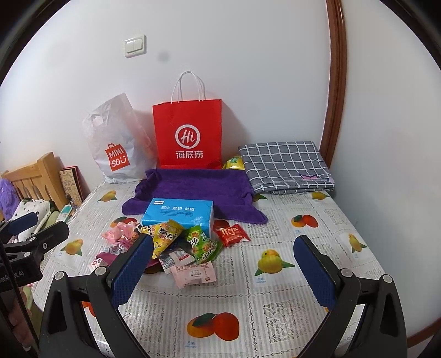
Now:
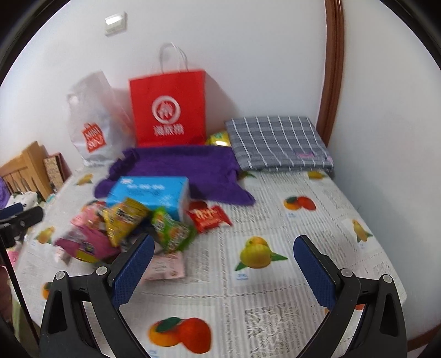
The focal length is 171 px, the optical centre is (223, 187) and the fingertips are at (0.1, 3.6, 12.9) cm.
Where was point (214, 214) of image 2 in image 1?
[236, 231]
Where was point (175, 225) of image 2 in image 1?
[207, 241]
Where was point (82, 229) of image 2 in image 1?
[124, 244]
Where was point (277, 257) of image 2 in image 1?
[286, 265]
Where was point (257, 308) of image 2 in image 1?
[273, 303]
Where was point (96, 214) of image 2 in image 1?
[135, 231]
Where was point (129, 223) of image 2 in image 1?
[170, 239]
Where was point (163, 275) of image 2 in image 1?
[200, 280]
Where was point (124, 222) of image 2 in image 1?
[165, 239]
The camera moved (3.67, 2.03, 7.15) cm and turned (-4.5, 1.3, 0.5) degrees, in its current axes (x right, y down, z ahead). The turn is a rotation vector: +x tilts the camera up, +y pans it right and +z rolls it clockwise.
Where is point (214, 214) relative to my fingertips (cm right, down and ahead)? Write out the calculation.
In image 1: (236, 231)
Lens distortion: small
Without the rotation = (236, 231) rotated by (4.5, -1.3, -0.5) degrees = (232, 217)
Disparity in x = 232 - 214 = 18 px
Pixels from centre = 232 - 223 = 9 px
Depth = (focal length · move right - pixels from centre · move ahead) / disparity = (171 · 3.67 - 9 · 7.15) / 18 = (627.57 - 64.35) / 18 = 563.22 / 18 = 31.3 cm
Right of the camera = (x - centre x) · depth / focal length = (214 - 223) · 31.3 / 171 = -1.6 cm
Down from the camera = (y - centre y) · depth / focal length = (214 - 187) · 31.3 / 171 = 4.9 cm
From the fingertips = (right, down, depth) - fingertips = (-1.6, 4.9, 31.3) - (0.1, 3.6, 12.9) = (-1.7, 1.3, 18.4) cm
Between the fingers? no
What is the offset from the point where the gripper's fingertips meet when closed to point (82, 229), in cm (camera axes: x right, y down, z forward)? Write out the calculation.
In image 1: (124, 244)
Lens distortion: too large to triangulate
Depth by eye ≈ 19.4 cm
Right of the camera ≈ -22.3 cm
Down from the camera ≈ 6.6 cm
From the fingertips = (right, down, depth) - fingertips = (-22.3, 6.6, 19.4) - (0.1, 3.6, 12.9) = (-22.4, 3.0, 6.5) cm
Between the fingers? no
